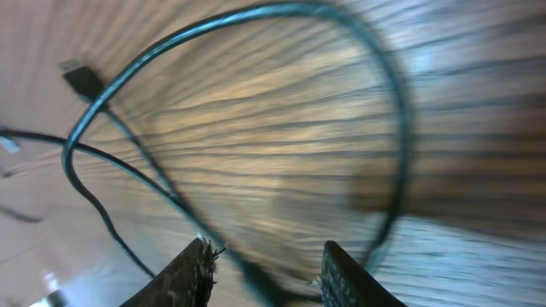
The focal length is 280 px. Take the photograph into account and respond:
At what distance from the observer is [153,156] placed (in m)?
0.185

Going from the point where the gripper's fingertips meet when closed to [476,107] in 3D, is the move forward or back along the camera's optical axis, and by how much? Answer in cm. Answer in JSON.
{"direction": "back", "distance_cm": 2.2}

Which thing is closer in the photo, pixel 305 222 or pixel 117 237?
pixel 305 222

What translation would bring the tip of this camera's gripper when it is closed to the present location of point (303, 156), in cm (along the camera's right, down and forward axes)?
(1.3, -3.3, 1.7)

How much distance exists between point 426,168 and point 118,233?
0.999 ft

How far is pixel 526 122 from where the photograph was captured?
0.223ft

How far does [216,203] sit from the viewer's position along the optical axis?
0.526 feet

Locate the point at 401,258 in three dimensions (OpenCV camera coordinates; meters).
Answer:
(0.049, 0.040, 0.103)

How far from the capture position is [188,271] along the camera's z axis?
0.227 ft

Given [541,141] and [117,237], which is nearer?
[541,141]

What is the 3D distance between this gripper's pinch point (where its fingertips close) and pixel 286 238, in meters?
0.043

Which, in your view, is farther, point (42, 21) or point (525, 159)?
point (42, 21)

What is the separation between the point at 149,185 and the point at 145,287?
6.03 inches

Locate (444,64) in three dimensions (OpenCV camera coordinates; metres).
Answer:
(0.047, -0.023, 0.073)

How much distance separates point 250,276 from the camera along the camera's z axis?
0.554 feet

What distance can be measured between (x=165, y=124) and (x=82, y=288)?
610 millimetres

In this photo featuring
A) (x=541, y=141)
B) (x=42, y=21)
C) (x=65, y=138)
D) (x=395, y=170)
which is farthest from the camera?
(x=65, y=138)

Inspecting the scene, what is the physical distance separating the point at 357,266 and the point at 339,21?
71 mm

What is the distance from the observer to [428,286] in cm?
10.0

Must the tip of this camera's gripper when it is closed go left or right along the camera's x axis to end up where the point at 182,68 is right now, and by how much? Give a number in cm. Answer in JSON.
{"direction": "left", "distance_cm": 4.3}

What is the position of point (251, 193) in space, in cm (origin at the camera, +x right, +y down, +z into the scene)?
(-1.0, 2.1, 13.9)

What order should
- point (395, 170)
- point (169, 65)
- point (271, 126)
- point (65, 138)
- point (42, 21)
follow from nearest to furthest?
point (395, 170) → point (271, 126) → point (169, 65) → point (42, 21) → point (65, 138)

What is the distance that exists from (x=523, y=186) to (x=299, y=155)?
0.069 m

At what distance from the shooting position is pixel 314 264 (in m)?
0.132

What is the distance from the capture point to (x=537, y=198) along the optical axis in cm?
7.2

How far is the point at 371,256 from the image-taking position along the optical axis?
0.361 ft

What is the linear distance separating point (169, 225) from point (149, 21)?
14.1 cm
